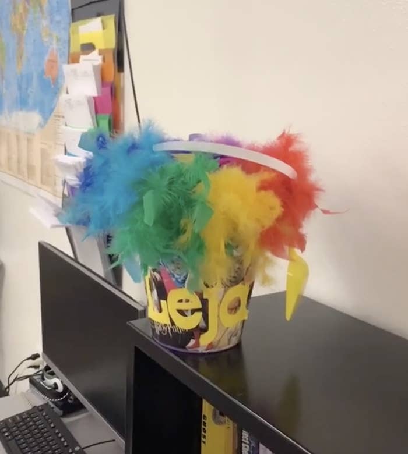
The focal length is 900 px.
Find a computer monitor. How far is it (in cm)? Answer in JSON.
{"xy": [85, 333], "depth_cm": 200.5}
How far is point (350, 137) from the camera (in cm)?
145.3
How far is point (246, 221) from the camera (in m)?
1.211
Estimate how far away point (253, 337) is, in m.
1.377
